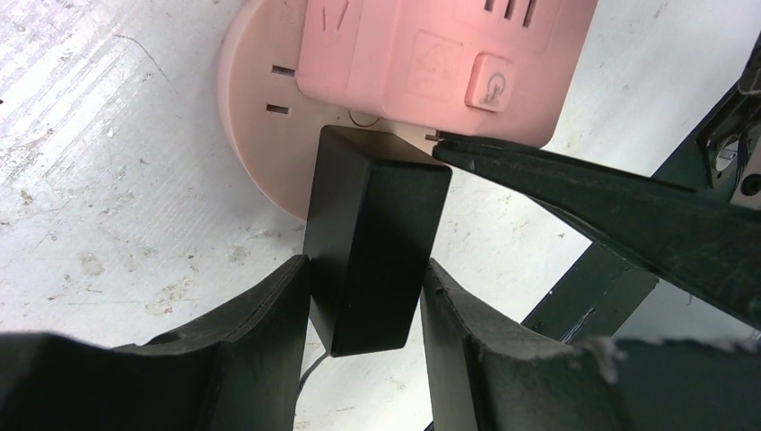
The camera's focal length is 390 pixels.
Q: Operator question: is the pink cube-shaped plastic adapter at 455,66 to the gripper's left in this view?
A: no
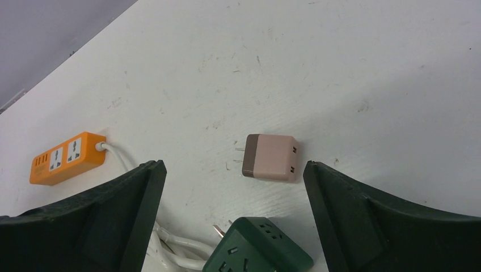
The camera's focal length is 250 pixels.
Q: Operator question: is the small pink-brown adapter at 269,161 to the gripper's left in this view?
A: no
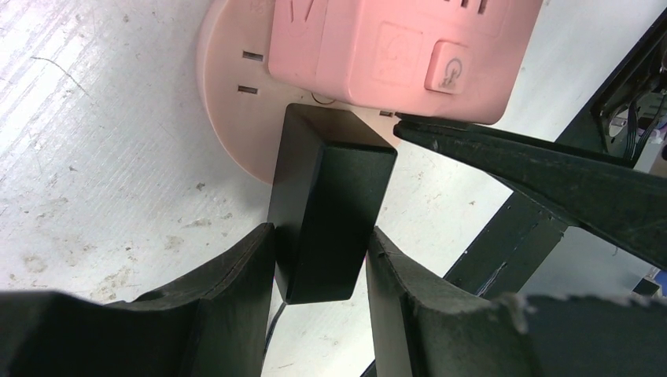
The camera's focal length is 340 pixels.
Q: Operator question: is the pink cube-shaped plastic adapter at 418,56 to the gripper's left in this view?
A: no
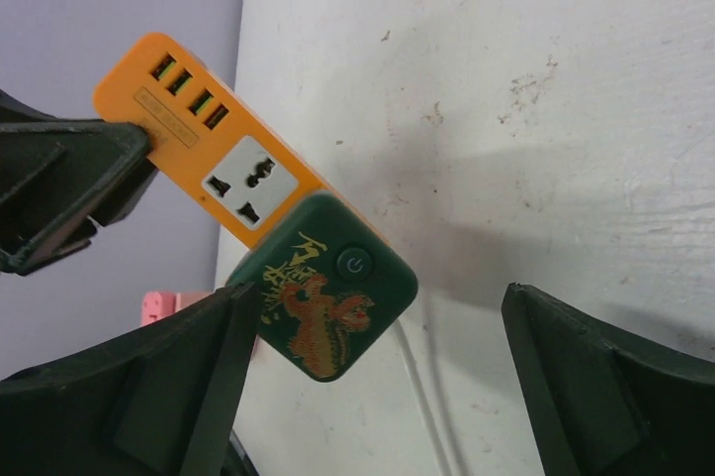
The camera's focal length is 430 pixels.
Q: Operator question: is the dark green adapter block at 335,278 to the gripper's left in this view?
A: yes
